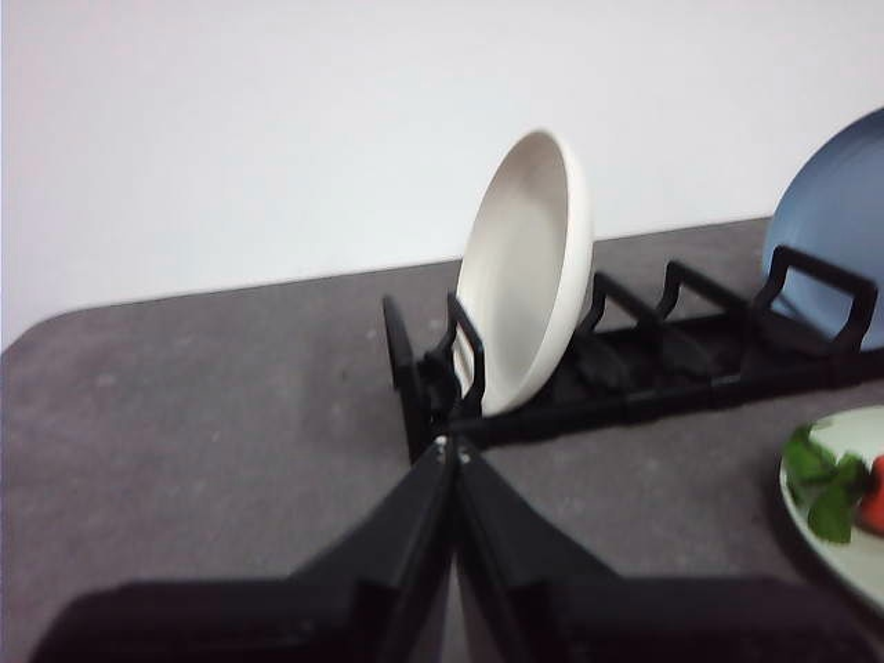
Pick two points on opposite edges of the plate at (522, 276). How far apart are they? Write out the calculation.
Actual size: about 17.8 cm
Edges: (489, 414), (558, 139)
Size in the image = sqrt((558 - 489)^2 + (414 - 139)^2) = 284 px
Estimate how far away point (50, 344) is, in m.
0.64
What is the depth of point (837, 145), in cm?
52.8
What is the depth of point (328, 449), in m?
0.43
